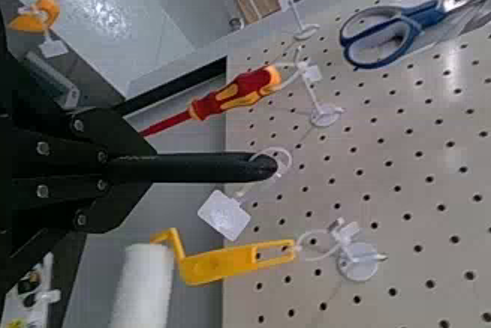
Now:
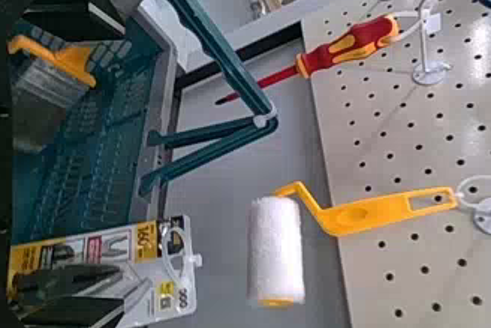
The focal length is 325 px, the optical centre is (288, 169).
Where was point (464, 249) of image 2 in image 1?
[327, 293]
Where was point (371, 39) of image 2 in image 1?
[253, 89]
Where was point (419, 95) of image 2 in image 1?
[313, 136]
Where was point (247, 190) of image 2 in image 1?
[162, 224]
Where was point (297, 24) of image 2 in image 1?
[223, 59]
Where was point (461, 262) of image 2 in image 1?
[322, 306]
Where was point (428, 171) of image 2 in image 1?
[309, 214]
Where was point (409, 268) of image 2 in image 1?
[278, 311]
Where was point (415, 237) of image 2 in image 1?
[288, 279]
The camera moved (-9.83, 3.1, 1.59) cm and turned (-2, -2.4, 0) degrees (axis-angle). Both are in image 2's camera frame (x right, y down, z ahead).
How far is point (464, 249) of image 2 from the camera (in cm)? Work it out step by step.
In image 1: (327, 293)
Lens distortion: small
With the camera's turn undone = (327, 293) rotated by (2, 2.4, 0) degrees = (340, 281)
Shift in x = 340 - 464 = -124 px
Pixels from centre = 340 - 288 = 52 px
Depth = (focal length * move right - pixels from centre * move ahead) / shift = (325 * (-9.83) - 52 * 1.59) / (-124) = (-3194.75 - 82.68) / (-124) = -3277.43 / (-124) = 26.4 cm
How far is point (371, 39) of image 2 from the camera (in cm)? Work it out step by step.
In image 1: (253, 89)
Lens distortion: small
With the camera's turn undone = (253, 89) rotated by (2, 2.4, 0) degrees = (266, 77)
Shift in x = 266 - 371 = -105 px
Pixels from centre = 266 - 288 = -22 px
Depth = (focal length * move right - pixels from centre * move ahead) / shift = (325 * (-9.83) - (-22) * 1.59) / (-105) = (-3194.75 - (-34.98)) / (-105) = -3159.77 / (-105) = 30.1 cm
